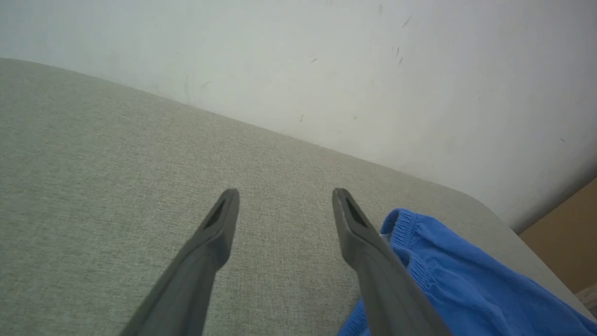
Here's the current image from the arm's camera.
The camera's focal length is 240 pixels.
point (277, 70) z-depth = 501mm.
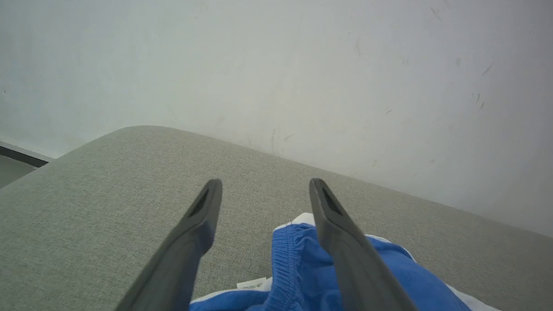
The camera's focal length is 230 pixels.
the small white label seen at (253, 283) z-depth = 197mm.
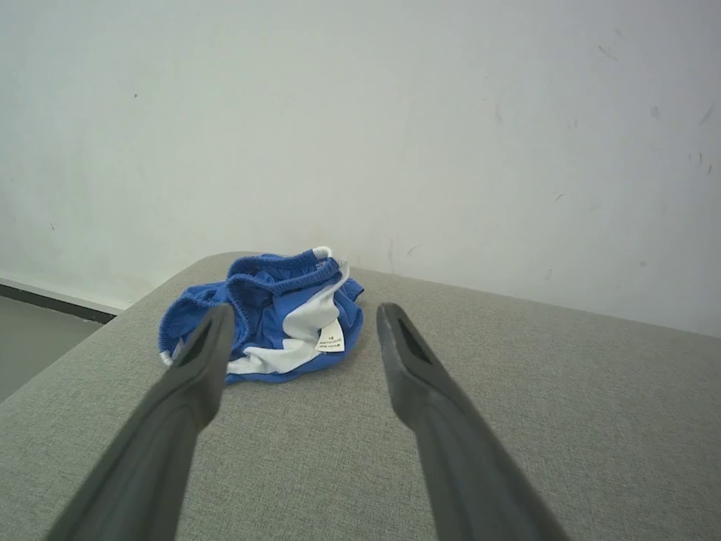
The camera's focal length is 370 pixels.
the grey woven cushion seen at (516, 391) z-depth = 331mm.
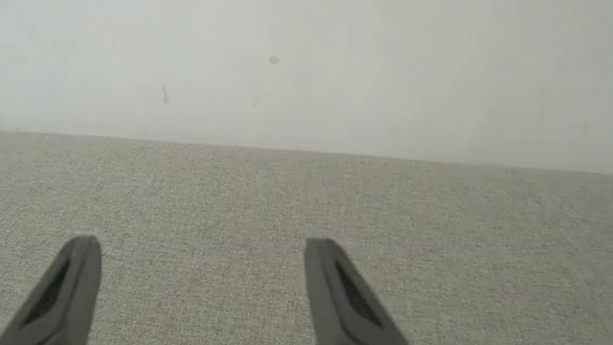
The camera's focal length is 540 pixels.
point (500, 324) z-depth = 308mm.
